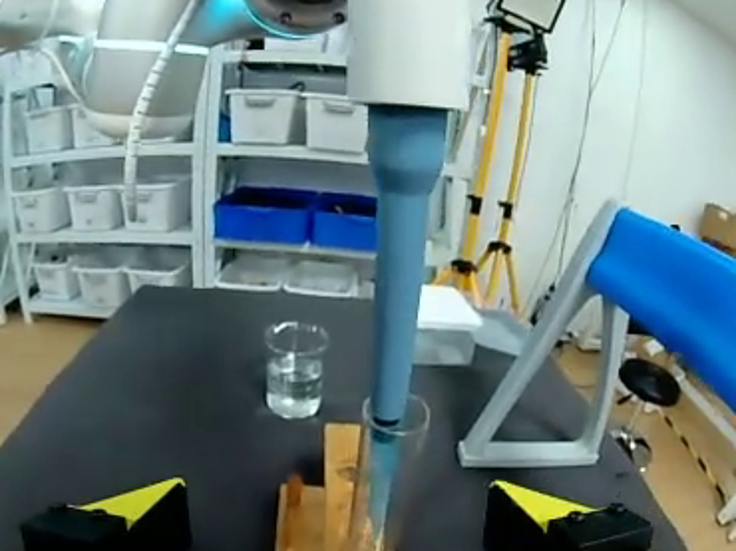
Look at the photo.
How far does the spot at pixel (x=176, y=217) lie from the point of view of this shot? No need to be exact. approximately 185 centimeters
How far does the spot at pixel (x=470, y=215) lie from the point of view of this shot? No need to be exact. approximately 175 centimeters
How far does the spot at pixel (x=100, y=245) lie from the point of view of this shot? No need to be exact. approximately 199 centimeters
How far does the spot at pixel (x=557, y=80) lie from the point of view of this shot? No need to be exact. approximately 212 centimeters
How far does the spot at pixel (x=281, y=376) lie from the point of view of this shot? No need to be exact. approximately 39 centimeters
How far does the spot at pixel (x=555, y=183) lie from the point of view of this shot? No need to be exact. approximately 232 centimeters
